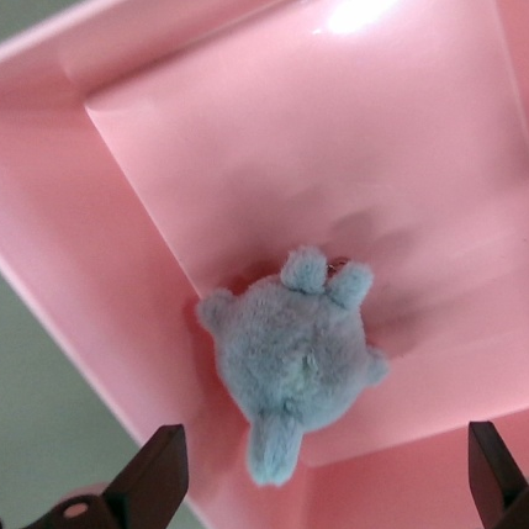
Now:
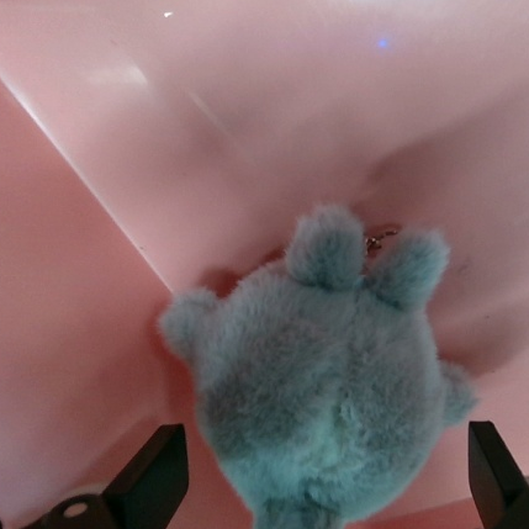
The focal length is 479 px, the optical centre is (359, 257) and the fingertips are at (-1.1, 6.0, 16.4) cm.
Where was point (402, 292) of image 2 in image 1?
[345, 298]
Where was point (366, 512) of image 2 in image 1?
[317, 425]
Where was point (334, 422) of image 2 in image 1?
[303, 365]
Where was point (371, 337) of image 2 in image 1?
[326, 321]
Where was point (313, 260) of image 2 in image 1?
[297, 276]
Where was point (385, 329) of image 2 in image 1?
[334, 318]
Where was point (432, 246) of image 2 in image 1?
[363, 273]
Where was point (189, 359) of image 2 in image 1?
[216, 330]
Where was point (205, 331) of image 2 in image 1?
[228, 313]
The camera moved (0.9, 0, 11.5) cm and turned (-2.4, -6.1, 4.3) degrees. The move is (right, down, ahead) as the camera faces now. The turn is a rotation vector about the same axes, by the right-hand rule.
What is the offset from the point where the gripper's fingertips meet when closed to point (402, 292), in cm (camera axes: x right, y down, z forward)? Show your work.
In image 1: (345, 298)
Lens distortion: small
With the camera's turn undone = (345, 298) rotated by (2.4, 6.1, -4.3) degrees = (398, 277)
Disparity in y = 277 - 292 = -15 px
Pixels from centre = 277 - 257 = 20 px
Depth = (focal length · move down - pixels from centre · move ahead) / disparity = (479 · 0 - 20 · 11.5) / (-15) = (0 - 230) / (-15) = -230 / (-15) = 15.3 cm
Right of the camera = (x - centre x) · depth / focal length = (402 - 359) · 15.3 / 479 = 1.4 cm
Down from the camera = (y - centre y) · depth / focal length = (292 - 257) · 15.3 / 479 = 1.1 cm
From the fingertips = (right, down, depth) - fingertips = (1.4, 1.1, 15.3) - (-1.1, 6.0, 16.4) = (2.5, -4.9, -1.1) cm
If I closed now, would that point be between the fingertips? no
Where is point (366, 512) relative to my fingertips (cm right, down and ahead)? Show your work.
In image 1: (317, 425)
Lens distortion: small
With the camera's turn undone = (317, 425) rotated by (2.4, 6.1, -4.3) degrees = (380, 403)
Disparity in y = 403 - 512 = -109 px
Pixels from centre = 403 - 257 = 146 px
Depth = (focal length · move down - pixels from centre · move ahead) / disparity = (479 · 0 - 146 · 11.5) / (-109) = (0 - 1679) / (-109) = -1679 / (-109) = 15.4 cm
Right of the camera = (x - centre x) · depth / focal length = (366 - 359) · 15.4 / 479 = 0.2 cm
Down from the camera = (y - centre y) · depth / focal length = (512 - 257) · 15.4 / 479 = 8.2 cm
From the fingertips = (right, down, depth) - fingertips = (0.2, 8.2, 15.4) - (-1.1, 6.0, 16.4) = (1.3, 2.2, -1.0) cm
If I closed now, would that point be between the fingertips? no
